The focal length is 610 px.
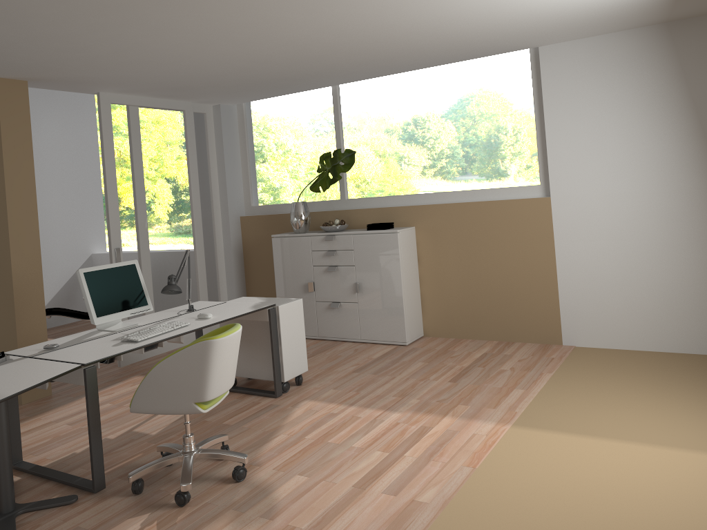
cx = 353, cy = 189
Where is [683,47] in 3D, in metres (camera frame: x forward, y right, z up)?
(4.75, 2.58, 1.11)

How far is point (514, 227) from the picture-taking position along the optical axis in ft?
18.1

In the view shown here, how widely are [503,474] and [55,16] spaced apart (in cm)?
350

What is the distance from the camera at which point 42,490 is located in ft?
10.8

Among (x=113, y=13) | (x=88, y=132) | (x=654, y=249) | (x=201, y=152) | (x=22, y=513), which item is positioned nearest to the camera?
(x=22, y=513)

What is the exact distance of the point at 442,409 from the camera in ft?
13.2

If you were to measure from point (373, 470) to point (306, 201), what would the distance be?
140 inches

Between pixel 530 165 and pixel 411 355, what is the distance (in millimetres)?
2022

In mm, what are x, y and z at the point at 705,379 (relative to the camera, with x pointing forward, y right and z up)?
(4204, 2439, -1315)

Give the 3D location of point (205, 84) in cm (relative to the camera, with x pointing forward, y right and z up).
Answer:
(583, -142, 101)

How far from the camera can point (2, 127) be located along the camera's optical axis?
4.87 meters

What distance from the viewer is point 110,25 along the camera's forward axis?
375 cm

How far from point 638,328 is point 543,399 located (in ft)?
4.77

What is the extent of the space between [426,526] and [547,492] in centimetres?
63

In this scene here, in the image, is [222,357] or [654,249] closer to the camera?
[222,357]

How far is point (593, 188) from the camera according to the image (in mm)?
5137

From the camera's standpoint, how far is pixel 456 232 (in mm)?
5798

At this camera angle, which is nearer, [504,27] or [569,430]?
[569,430]

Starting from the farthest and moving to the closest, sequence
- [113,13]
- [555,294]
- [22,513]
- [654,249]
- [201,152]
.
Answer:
1. [201,152]
2. [555,294]
3. [654,249]
4. [113,13]
5. [22,513]

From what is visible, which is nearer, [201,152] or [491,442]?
[491,442]

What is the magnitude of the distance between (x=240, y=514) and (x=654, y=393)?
9.15ft

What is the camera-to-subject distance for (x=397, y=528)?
266cm

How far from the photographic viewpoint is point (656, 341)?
4.94 m
